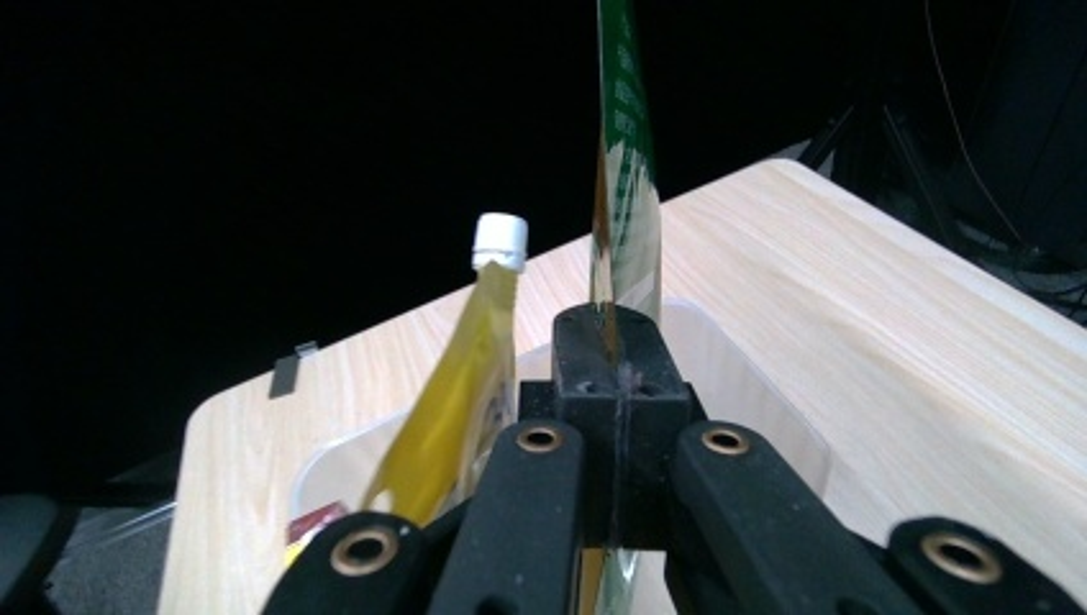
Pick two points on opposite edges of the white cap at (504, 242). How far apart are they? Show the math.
Actual span ≈ 2.1 cm
Edges: (474, 238), (527, 245)
Span in the image = √((527 - 474)² + (245 - 238)²) = 53 px
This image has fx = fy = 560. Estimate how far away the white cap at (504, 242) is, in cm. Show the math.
Depth = focal length × actual span / span in the image = 560 × 2.1 / 53 = 22.2 cm
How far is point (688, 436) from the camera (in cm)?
7.2
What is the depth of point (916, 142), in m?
1.198
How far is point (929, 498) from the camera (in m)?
0.296
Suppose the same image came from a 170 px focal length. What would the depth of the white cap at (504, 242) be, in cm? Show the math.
Depth = focal length × actual span / span in the image = 170 × 2.1 / 53 = 6.7 cm
